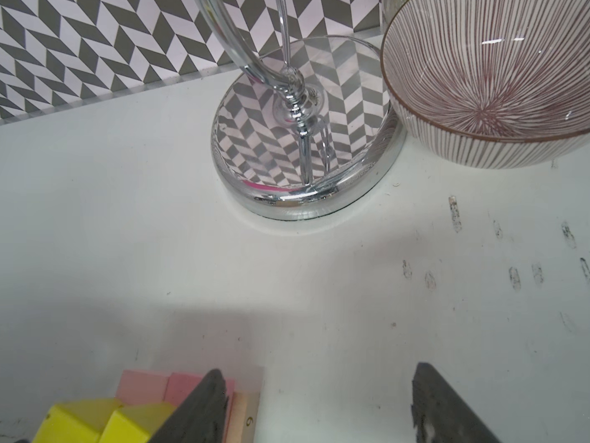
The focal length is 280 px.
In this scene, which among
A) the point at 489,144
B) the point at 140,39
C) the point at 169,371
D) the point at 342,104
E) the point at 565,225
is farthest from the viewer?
the point at 140,39

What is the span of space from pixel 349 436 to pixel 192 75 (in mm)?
352

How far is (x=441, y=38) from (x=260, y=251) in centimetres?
16.7

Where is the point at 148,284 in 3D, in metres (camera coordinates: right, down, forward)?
(-0.105, 0.044, 0.207)

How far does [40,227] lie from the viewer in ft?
0.914

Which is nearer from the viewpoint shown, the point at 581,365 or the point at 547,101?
the point at 581,365

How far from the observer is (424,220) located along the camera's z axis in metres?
0.164

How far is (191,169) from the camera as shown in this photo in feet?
0.820

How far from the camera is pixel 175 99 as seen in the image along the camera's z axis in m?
0.306

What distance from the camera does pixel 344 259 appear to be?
169 millimetres

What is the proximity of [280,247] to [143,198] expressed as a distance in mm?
143

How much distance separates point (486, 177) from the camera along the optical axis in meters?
0.163

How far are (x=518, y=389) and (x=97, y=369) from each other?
242mm

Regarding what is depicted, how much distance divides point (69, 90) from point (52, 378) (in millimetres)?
320

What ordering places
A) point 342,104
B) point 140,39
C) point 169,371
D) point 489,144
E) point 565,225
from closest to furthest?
point 489,144 < point 565,225 < point 169,371 < point 342,104 < point 140,39

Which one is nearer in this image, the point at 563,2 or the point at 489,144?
the point at 489,144

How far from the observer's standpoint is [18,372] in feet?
0.686

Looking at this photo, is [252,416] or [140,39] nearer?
[252,416]

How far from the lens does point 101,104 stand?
0.337 meters

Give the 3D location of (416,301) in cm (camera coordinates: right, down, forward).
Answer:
(6.6, 4.0, 14.6)

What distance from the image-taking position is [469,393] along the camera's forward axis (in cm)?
12.2

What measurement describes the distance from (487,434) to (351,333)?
0.092 m

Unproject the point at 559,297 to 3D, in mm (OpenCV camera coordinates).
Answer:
(127, 34, 126)
